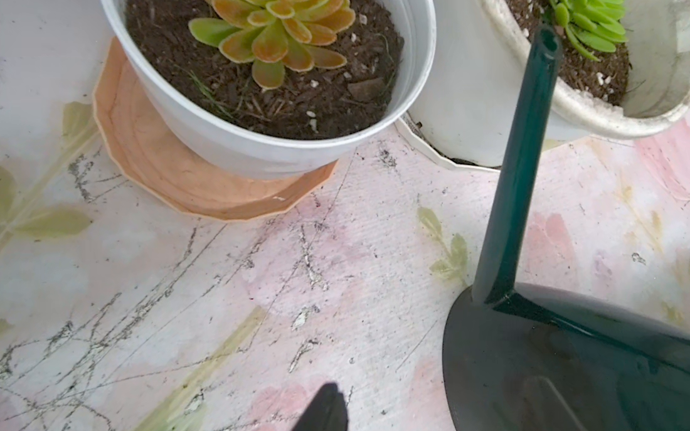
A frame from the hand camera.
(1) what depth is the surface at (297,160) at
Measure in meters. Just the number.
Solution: 0.18
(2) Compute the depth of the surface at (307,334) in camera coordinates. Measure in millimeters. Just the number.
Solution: 270
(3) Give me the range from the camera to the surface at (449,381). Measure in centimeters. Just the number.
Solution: 28
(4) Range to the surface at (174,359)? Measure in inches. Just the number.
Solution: 10
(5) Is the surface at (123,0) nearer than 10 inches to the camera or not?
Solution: Yes
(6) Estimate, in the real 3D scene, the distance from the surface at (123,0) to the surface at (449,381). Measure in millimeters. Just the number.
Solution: 257
